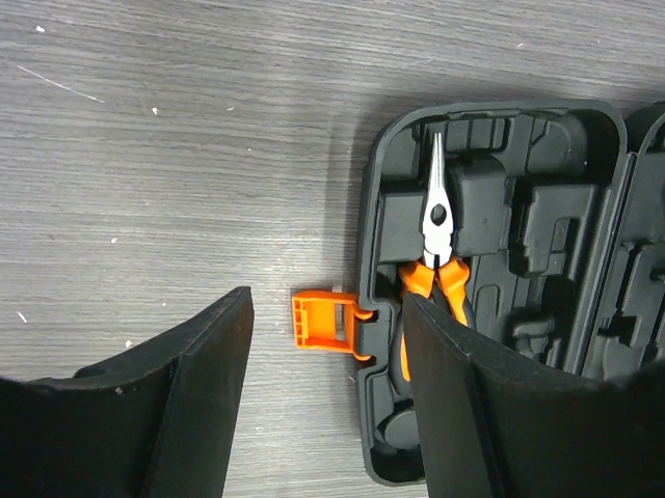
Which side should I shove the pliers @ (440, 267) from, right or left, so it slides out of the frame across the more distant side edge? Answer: right
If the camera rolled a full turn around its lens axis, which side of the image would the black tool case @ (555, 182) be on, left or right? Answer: right
